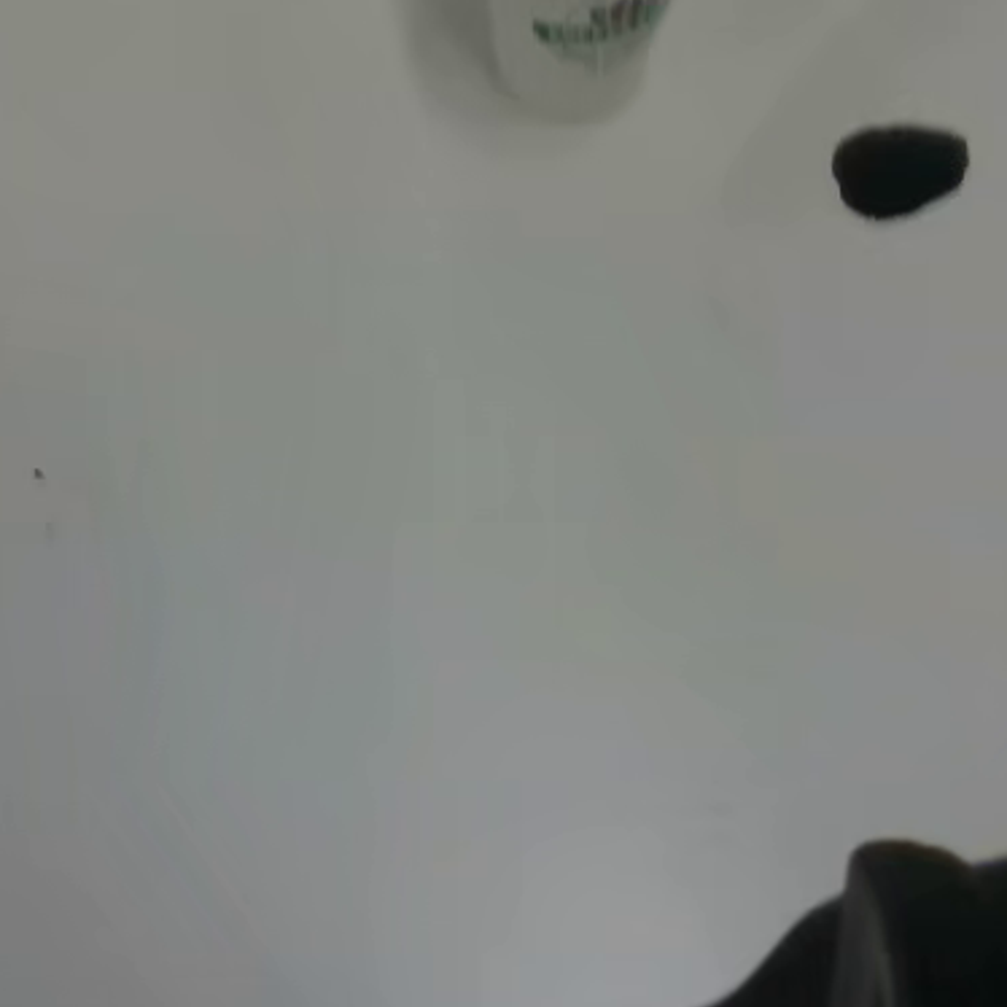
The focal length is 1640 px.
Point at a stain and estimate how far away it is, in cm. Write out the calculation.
Pixel: (897, 173)
Endpoints: (833, 173), (965, 173)
Span in pixels = 965 − 833 = 132 px
True span ≈ 5.0 cm
Distance = focal length × true span ÷ span in pixels = 1640 × 5.0 ÷ 132 = 62.1 cm
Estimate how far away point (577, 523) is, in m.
0.582
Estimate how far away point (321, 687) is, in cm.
55.9
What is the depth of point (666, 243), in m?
0.621
